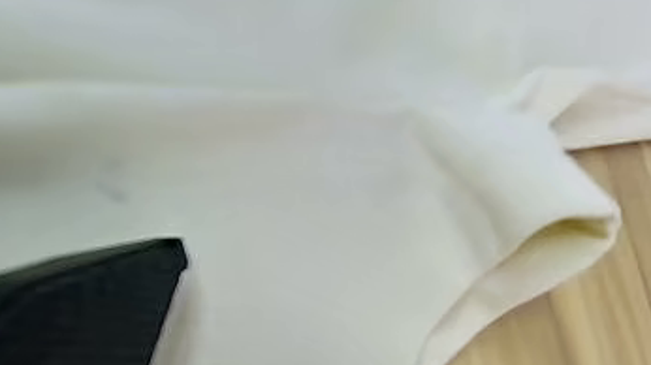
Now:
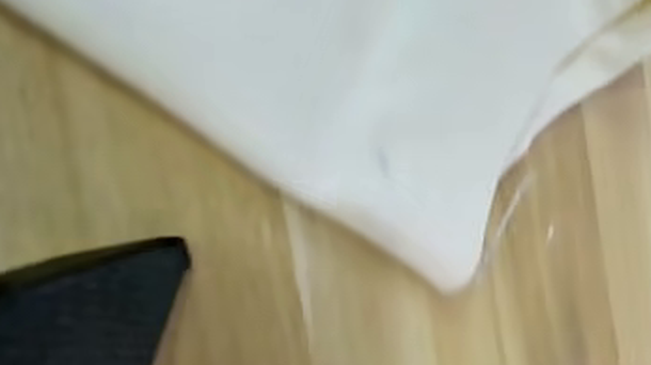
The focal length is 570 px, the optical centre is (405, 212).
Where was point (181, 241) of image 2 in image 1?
on the gripper
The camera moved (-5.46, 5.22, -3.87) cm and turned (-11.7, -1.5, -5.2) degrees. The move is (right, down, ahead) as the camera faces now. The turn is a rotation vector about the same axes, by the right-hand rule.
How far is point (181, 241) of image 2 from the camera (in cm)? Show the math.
In image 1: it moves with the camera, so can't triangulate
Depth by eye ≈ 9.5 cm
